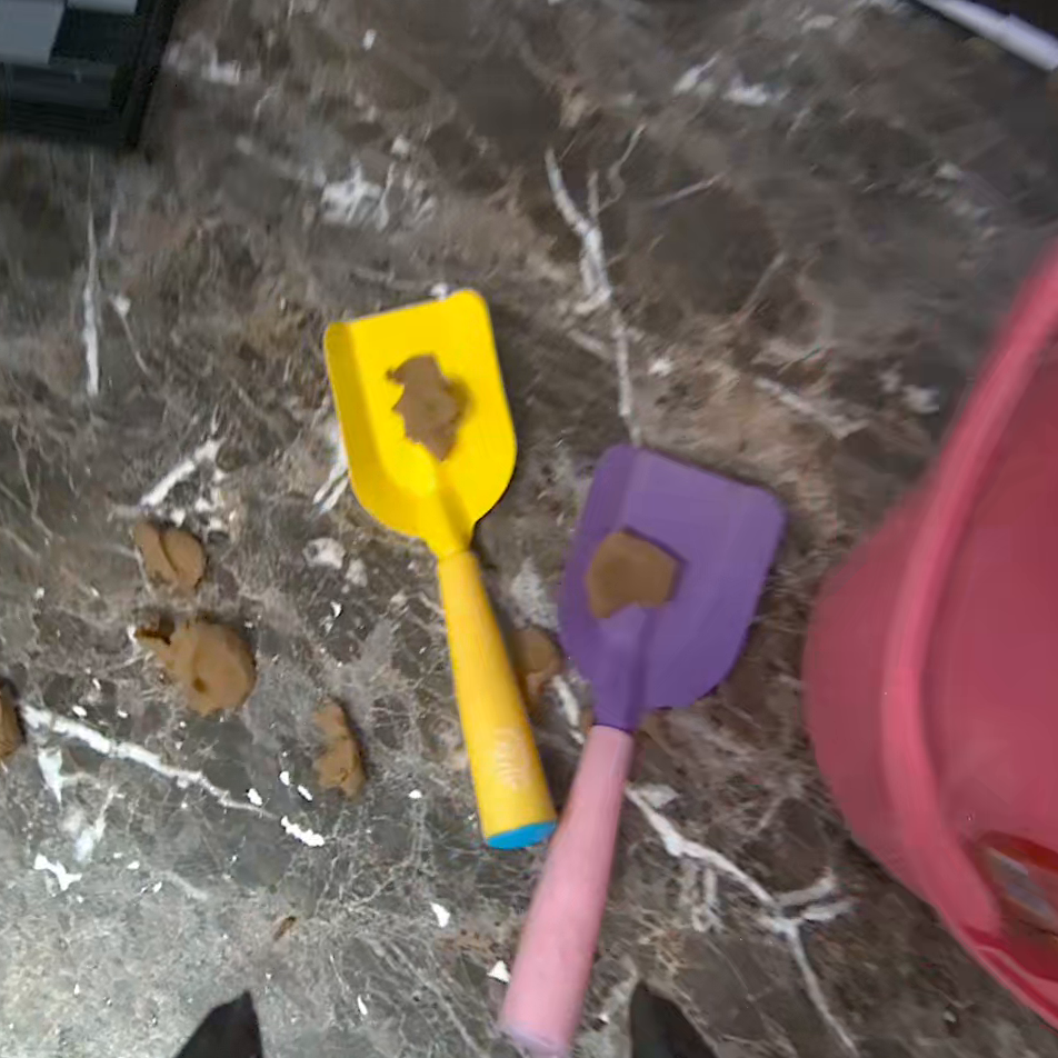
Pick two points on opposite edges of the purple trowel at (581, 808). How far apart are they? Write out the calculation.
Real size ≈ 19.7 cm
Endpoints: (505, 1031), (699, 470)
Size in the image = √((699 − 505)² + (1031 − 470)²) = 594 px
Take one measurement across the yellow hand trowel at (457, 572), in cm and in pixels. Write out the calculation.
Real size ≈ 20.1 cm
Endpoints: (400, 308), (517, 847)
Size in the image = √((517 − 400)² + (847 − 308)²) = 552 px
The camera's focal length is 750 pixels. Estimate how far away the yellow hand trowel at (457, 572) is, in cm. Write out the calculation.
Depth = focal length × real size ÷ size in the image = 750 × 20.1 ÷ 552 = 27.3 cm
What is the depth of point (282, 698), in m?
0.29
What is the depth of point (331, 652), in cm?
29.5
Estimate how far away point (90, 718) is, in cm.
29.0
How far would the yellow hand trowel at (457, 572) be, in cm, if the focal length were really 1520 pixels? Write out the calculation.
Depth = focal length × real size ÷ size in the image = 1520 × 20.1 ÷ 552 = 55.3 cm
